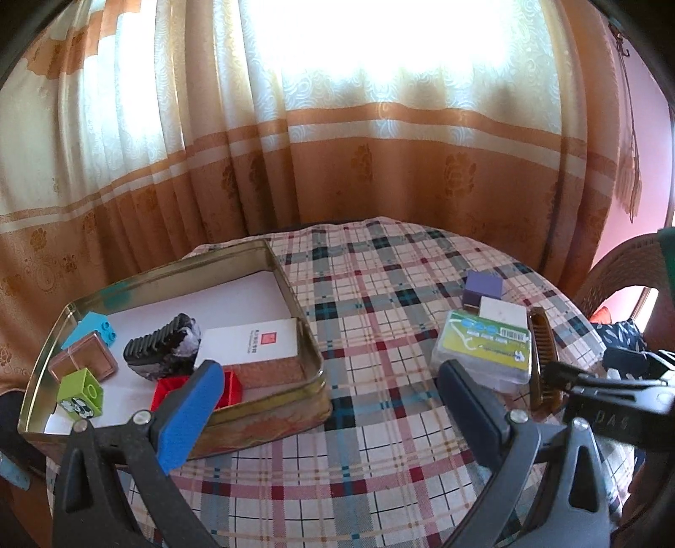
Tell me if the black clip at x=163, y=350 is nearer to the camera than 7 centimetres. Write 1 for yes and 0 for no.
0
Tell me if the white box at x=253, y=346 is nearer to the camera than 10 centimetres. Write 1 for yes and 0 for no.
0
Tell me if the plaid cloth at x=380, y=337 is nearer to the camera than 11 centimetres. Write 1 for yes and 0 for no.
0
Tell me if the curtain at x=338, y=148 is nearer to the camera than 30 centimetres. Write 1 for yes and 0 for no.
0
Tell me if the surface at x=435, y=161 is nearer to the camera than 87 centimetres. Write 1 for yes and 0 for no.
1
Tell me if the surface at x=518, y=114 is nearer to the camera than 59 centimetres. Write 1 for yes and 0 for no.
1
